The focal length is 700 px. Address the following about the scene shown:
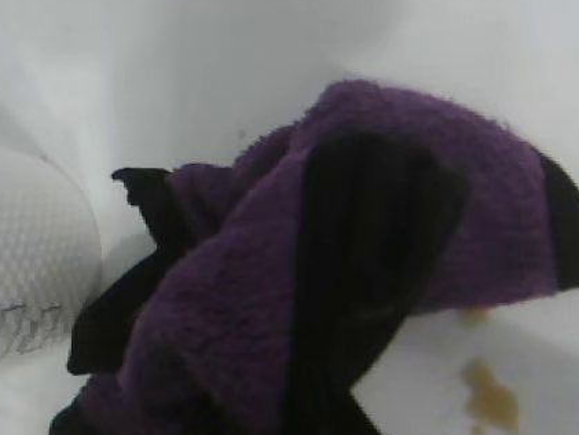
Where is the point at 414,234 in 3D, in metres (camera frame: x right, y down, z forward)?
(0.019, 0.003, 0.109)

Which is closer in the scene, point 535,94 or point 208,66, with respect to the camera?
point 535,94

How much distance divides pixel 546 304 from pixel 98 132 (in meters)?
0.107

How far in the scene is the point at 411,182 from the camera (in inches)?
4.32

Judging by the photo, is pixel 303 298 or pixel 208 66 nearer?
pixel 303 298

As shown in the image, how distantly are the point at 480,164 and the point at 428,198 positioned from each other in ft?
0.038

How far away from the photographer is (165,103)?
16.4cm

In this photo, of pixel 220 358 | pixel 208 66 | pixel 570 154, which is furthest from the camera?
pixel 208 66

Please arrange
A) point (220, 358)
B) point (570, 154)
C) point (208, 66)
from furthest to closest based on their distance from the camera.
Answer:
point (208, 66), point (570, 154), point (220, 358)

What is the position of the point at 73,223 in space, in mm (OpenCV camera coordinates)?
(-50, 1, 160)

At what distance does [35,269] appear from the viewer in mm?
143

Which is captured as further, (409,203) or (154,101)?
(154,101)

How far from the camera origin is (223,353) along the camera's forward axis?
100mm

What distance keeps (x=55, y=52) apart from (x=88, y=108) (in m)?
0.017

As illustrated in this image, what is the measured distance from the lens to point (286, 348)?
100mm

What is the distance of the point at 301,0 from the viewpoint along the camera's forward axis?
15.3cm

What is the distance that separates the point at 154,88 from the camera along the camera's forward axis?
0.165 metres

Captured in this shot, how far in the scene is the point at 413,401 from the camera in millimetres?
140

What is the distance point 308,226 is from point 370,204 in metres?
0.011

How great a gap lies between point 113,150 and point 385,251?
0.281 feet

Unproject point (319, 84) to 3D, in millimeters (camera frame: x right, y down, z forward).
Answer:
(6, -28, 150)

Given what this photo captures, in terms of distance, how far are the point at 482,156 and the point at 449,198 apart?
0.010 metres

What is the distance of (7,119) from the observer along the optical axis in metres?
0.180
